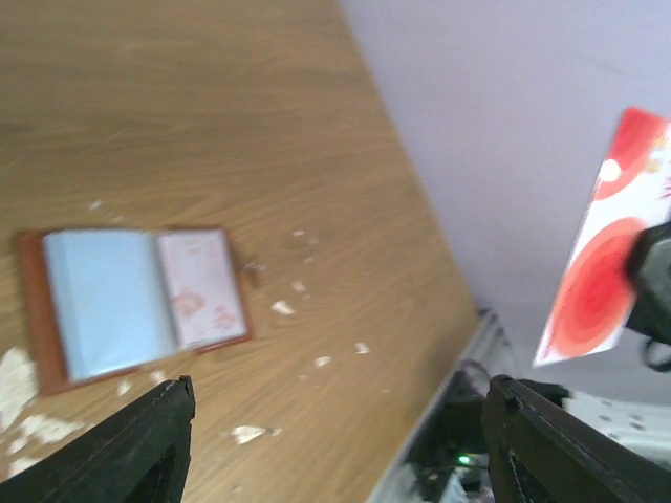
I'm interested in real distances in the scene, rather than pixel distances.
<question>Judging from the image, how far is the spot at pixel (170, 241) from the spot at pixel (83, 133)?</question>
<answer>0.102 m</answer>
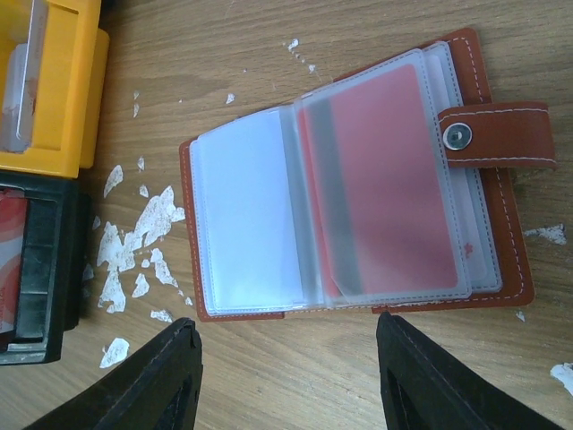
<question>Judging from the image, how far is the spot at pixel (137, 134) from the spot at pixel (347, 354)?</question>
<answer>0.193 m</answer>
